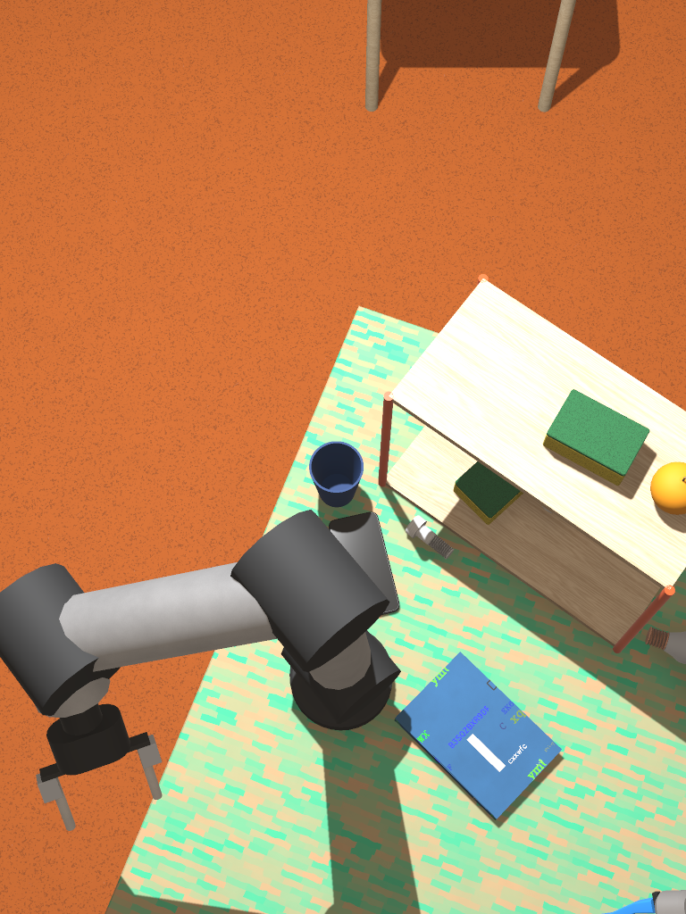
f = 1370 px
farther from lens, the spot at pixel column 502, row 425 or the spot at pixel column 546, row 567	spot at pixel column 546, row 567
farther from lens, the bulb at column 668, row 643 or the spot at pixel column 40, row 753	spot at pixel column 40, row 753
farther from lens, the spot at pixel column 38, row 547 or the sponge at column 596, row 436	spot at pixel column 38, row 547
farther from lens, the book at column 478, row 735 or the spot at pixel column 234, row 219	spot at pixel column 234, row 219
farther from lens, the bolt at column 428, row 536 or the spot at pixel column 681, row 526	bolt at column 428, row 536
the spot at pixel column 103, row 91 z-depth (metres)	3.04
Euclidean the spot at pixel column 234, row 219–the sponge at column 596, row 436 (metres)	1.51
